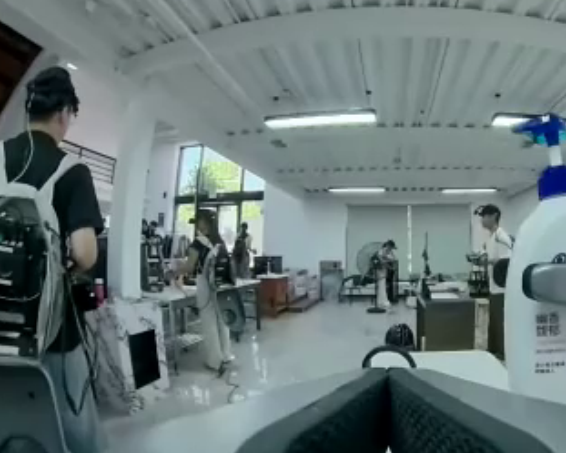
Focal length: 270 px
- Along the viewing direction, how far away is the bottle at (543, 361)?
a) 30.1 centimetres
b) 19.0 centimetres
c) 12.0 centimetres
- c
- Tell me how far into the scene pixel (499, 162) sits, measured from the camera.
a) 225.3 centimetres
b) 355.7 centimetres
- b
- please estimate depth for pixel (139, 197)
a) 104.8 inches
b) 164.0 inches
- a
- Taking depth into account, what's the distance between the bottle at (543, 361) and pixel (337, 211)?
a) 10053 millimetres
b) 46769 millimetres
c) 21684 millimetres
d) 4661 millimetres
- d
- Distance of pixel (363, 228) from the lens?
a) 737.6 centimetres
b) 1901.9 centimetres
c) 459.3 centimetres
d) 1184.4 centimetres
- c
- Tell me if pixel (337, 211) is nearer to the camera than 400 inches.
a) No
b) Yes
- b
